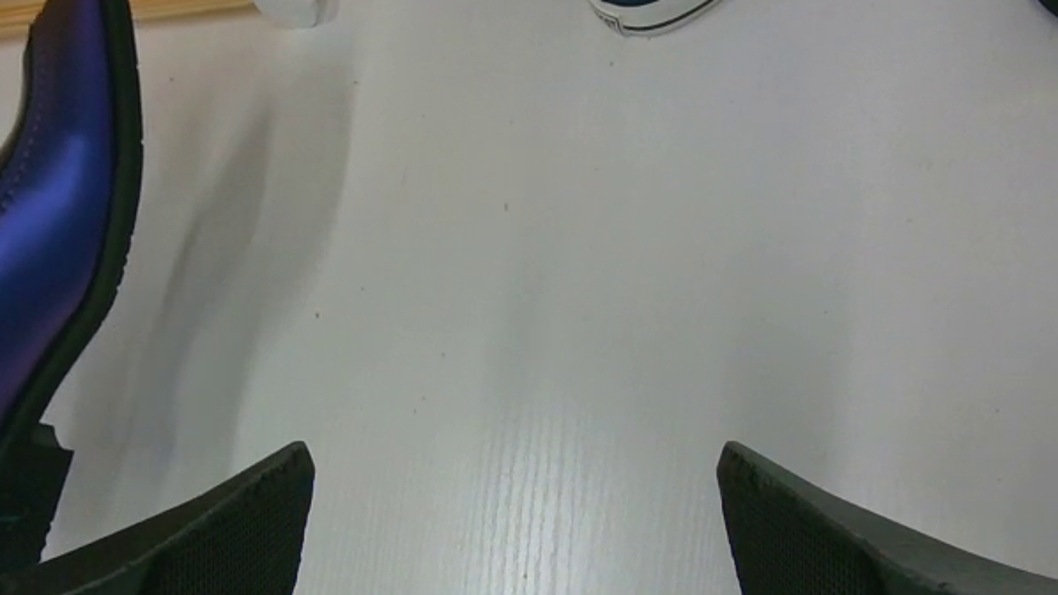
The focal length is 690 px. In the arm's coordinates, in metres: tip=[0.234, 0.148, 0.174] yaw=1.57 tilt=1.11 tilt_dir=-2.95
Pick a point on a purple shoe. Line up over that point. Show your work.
Purple shoe: pixel (46, 216)
Where the gripper would land: (653, 484)
Gap right in the picture ≈ -0.221 m
Gap up in the picture ≈ 0.109 m
Picture right, in the arm's axes = (cos(yaw), sin(yaw)) = (cos(1.57), sin(1.57)) = (0.001, 1.000)
Picture up, in the arm's axes = (-sin(yaw), cos(yaw)) = (-1.000, 0.001)
Move = gap right × picture right + gap up × picture up = -0.221 × (0.001, 1.000) + 0.109 × (-1.000, 0.001) = (-0.109, -0.221) m
Target = tip + move = (0.234, 0.148) + (-0.109, -0.221) = (0.125, -0.073) m
Distance to move = √((-0.109)² + (-0.221)²) = 0.246 m
Lined up before the move (within 0.02 m)? 0.246 ≥ 0.02, so no
